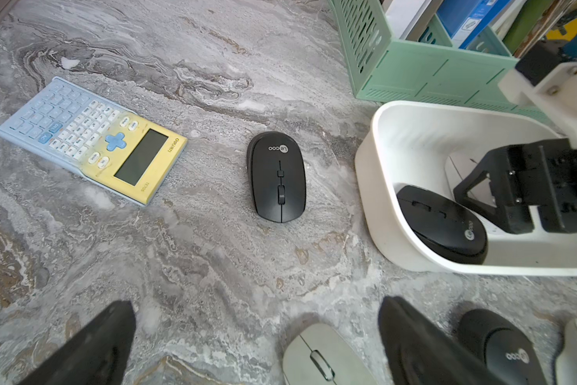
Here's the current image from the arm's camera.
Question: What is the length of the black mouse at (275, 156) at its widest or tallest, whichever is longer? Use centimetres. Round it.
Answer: It's about 9 centimetres long.

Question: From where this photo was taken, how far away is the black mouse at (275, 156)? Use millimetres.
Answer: Depth: 265 millimetres.

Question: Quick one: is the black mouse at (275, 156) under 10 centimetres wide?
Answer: yes

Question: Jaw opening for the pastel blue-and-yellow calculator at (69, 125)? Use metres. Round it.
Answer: It measures about 0.08 metres.

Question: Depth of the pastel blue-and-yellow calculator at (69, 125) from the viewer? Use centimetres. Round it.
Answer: About 26 centimetres from the camera.

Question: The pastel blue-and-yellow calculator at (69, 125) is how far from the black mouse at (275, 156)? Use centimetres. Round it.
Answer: Close to 21 centimetres.

